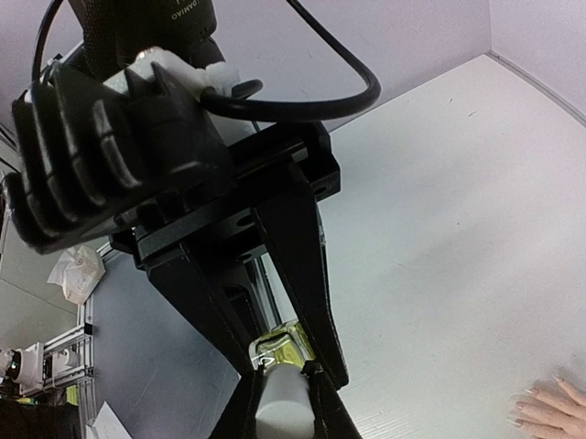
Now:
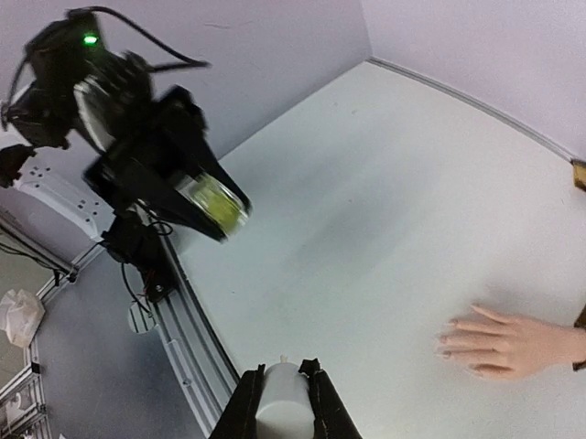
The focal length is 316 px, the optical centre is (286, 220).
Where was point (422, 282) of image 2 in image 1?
[515, 336]
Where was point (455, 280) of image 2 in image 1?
[546, 341]
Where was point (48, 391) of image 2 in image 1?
[97, 354]
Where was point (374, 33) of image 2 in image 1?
[497, 25]
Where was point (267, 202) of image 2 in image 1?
[367, 204]
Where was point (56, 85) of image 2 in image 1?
moved
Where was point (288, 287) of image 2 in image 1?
[377, 309]
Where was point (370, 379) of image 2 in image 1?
[437, 426]
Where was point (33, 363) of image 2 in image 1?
[86, 323]
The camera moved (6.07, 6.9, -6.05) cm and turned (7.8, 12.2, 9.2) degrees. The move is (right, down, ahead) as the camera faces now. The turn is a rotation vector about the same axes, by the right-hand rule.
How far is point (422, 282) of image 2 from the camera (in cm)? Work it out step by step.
Same point in image 1: (515, 336)
Lens distortion: too large to triangulate
Estimated depth ≈ 43.5 cm
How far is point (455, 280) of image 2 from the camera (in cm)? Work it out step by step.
Same point in image 1: (546, 341)
Lens distortion: too large to triangulate
Estimated depth ≈ 41.7 cm
